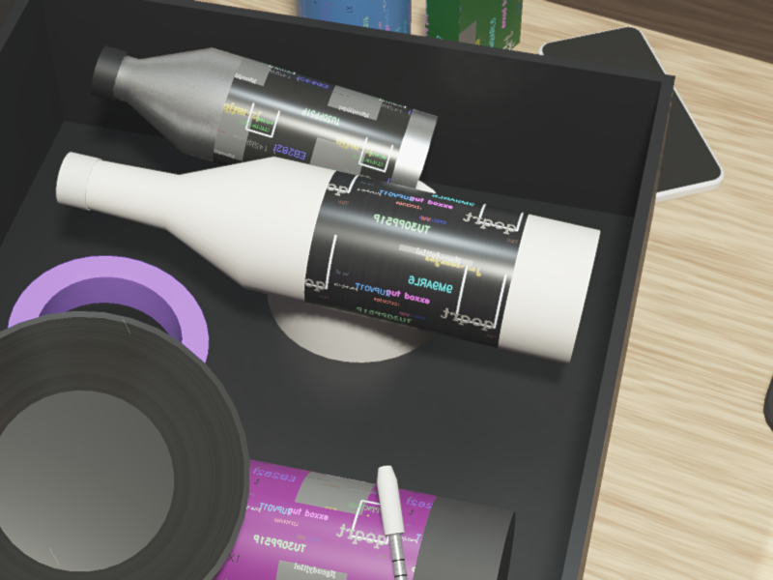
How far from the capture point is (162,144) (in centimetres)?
119.4

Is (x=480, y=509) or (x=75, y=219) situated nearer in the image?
(x=480, y=509)

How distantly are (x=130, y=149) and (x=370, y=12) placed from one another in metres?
0.183

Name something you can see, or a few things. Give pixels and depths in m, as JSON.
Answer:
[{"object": "plug", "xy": [392, 518], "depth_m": 0.883}]

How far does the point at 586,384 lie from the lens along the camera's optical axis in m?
1.064

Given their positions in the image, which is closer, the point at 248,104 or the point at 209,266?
the point at 248,104

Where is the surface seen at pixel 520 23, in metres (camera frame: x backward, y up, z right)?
(-1.248, 0.183, 0.092)

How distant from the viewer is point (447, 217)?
0.984 metres

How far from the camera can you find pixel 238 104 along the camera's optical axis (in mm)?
1037

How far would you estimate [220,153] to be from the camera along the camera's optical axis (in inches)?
41.37

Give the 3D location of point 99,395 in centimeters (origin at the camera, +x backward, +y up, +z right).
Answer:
(-91.0, -5.3, -14.4)

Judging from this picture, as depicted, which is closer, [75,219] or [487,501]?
[487,501]

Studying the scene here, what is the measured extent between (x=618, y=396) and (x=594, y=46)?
0.296m

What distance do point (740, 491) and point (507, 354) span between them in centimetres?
15.9

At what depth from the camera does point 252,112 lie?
103.7 centimetres

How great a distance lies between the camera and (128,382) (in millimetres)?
911

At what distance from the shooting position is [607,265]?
1125 millimetres

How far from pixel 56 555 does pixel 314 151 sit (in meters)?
0.286
